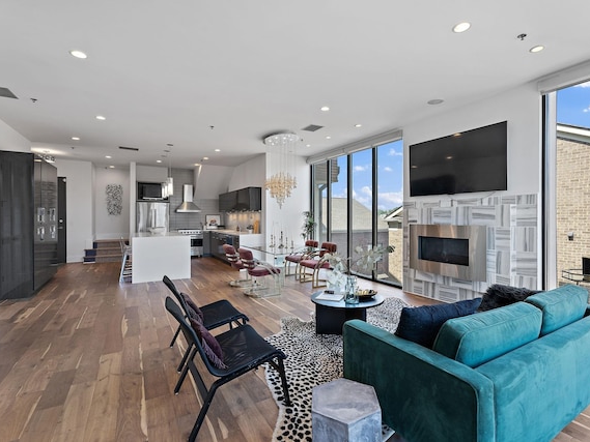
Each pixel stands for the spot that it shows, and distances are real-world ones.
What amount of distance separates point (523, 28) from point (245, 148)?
5.97 meters

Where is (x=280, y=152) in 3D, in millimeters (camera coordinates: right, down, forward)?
(-372, -1799, 8066)

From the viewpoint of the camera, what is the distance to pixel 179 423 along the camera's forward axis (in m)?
2.13

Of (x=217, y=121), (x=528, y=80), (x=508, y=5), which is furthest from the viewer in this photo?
(x=217, y=121)

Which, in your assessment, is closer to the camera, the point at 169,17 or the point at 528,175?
the point at 169,17

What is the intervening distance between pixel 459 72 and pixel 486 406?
356 centimetres

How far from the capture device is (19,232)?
5.40m

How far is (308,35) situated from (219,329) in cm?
342

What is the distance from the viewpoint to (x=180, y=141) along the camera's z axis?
699 cm

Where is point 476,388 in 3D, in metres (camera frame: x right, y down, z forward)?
(0.81, 0.75, 1.34)

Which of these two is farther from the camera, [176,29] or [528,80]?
[528,80]

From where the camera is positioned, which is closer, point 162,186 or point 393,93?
point 393,93

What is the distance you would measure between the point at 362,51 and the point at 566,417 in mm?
3356

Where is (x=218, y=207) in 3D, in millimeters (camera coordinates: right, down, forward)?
(-2902, -514, 11755)

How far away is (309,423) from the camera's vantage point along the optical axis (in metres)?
2.08

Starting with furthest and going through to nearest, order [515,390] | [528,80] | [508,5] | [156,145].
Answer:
[156,145]
[528,80]
[508,5]
[515,390]

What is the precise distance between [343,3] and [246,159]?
23.2 ft

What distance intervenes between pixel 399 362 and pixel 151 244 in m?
6.37

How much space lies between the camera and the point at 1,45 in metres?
3.07

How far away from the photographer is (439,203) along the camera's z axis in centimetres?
491

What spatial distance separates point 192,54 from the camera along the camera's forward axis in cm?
321

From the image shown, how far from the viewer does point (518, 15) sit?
2493mm

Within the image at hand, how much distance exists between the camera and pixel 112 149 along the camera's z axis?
781 cm
